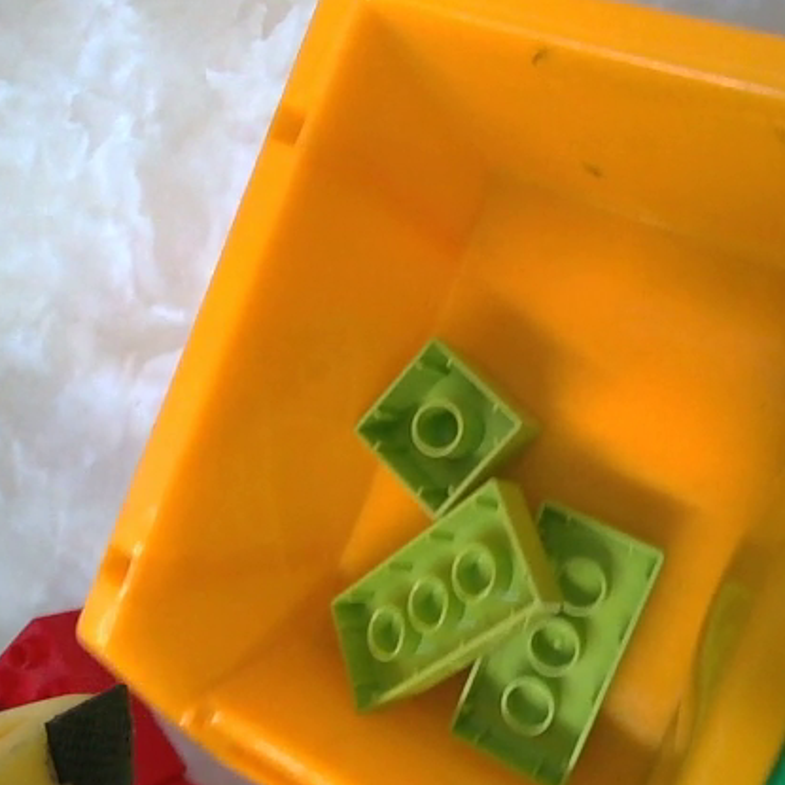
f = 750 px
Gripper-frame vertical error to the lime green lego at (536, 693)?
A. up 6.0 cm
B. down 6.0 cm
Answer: B
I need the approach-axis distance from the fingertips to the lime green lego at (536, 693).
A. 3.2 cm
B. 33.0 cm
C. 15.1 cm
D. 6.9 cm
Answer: D
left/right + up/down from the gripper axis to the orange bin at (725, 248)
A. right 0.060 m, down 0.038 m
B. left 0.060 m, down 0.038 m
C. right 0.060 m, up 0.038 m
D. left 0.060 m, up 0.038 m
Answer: C
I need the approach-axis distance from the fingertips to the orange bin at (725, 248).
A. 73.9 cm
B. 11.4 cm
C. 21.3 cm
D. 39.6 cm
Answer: B
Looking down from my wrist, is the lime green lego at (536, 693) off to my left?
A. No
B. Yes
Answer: A
